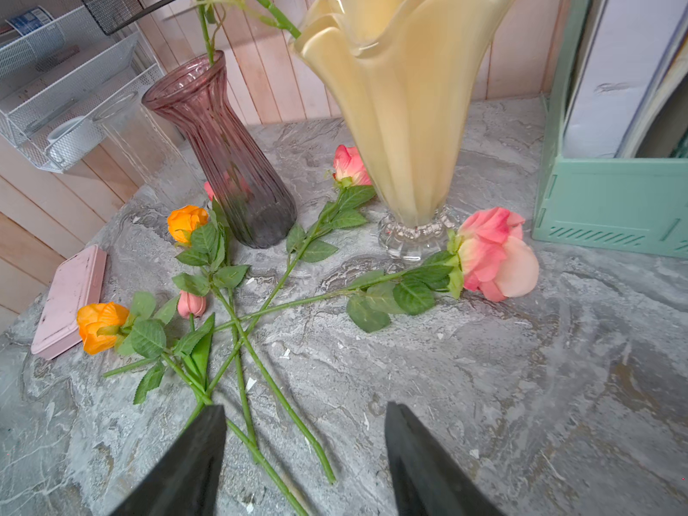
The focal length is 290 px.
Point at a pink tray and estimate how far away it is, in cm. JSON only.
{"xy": [78, 276], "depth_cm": 51.7}
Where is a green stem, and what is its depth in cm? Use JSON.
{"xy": [268, 377], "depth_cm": 29.2}
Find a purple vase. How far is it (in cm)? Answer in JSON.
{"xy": [187, 97], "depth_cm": 28.2}
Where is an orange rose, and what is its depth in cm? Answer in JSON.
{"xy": [98, 316], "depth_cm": 38.5}
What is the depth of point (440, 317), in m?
0.281
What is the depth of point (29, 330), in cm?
52.5
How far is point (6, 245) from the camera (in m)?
0.604
